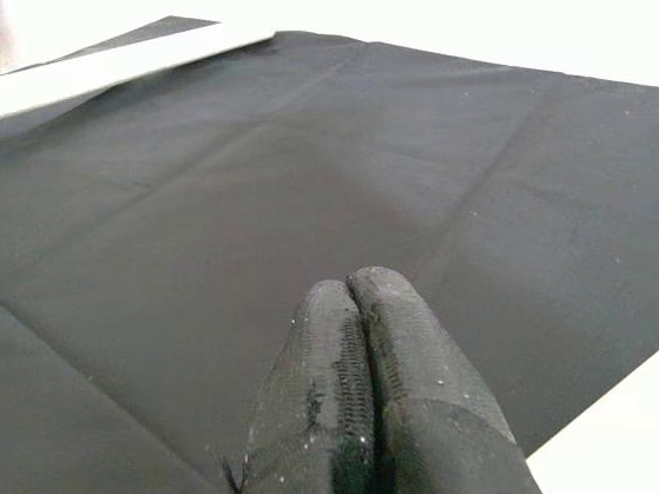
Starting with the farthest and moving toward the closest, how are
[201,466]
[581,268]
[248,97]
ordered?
[248,97] → [581,268] → [201,466]

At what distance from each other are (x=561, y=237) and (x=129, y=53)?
1.492ft

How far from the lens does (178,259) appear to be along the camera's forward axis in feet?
1.036

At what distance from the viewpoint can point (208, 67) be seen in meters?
0.572

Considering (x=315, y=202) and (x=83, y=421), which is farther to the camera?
(x=315, y=202)

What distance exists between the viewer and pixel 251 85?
1.730 feet

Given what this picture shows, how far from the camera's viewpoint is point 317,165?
39.3 centimetres

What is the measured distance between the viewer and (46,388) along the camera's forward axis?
24.6cm

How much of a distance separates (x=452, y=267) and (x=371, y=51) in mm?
374

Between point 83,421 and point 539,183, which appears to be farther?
point 539,183

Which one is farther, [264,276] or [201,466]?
[264,276]

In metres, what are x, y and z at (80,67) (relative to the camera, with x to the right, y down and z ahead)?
(-0.250, -0.180, 0.474)

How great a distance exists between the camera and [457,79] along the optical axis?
49.8 centimetres

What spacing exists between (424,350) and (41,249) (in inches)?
13.59

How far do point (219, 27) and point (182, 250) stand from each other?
1.195 feet

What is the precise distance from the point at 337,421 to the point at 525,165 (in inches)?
14.08

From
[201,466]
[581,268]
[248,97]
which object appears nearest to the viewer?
[201,466]

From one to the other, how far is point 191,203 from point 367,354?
0.318 metres

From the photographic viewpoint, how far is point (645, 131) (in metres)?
0.400

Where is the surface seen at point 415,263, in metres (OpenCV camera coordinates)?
(0.052, 0.010, 0.297)

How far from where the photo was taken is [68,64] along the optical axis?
47.0 cm

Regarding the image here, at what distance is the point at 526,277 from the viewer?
0.929 feet

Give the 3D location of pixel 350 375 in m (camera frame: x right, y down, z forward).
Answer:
(0.003, 0.017, 0.065)
